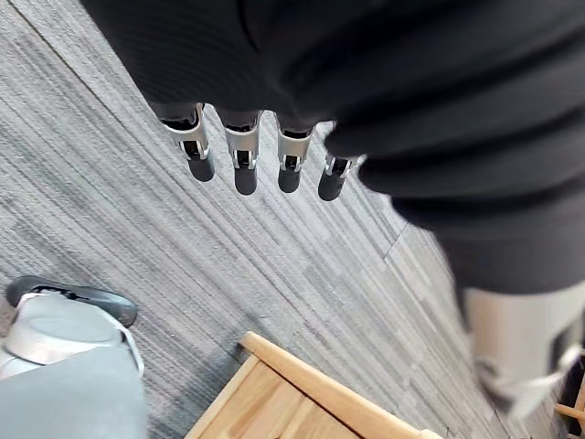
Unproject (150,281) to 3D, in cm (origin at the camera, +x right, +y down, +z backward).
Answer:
(-26.8, 9.7, -49.9)

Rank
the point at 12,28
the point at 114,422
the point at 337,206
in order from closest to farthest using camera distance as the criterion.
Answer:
the point at 114,422
the point at 12,28
the point at 337,206

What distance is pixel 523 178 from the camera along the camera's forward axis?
6.5cm

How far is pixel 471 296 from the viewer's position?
0.086 meters

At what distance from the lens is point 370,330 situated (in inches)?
29.79

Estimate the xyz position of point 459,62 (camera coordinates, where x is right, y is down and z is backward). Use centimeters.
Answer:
(2.9, -2.9, -4.9)

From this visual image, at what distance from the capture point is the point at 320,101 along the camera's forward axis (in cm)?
6.6

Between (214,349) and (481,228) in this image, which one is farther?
(214,349)

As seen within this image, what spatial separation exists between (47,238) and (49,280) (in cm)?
6.6

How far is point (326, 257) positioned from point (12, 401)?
58.9cm

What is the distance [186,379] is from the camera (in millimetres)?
513

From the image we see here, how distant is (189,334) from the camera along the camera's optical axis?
20.54 inches

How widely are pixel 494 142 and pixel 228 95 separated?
7.1 cm

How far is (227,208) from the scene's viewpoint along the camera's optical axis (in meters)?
0.568

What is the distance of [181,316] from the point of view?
51.9 cm

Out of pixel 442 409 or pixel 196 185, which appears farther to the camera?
pixel 442 409

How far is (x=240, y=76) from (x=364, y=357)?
0.800 metres

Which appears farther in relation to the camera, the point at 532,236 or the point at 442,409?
the point at 442,409

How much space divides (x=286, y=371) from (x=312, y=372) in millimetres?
58

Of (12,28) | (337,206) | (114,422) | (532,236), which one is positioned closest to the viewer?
(532,236)

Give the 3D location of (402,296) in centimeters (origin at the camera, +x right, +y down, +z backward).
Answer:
(30.3, 20.3, -80.9)

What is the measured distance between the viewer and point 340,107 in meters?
0.065

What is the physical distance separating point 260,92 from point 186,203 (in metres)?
0.497
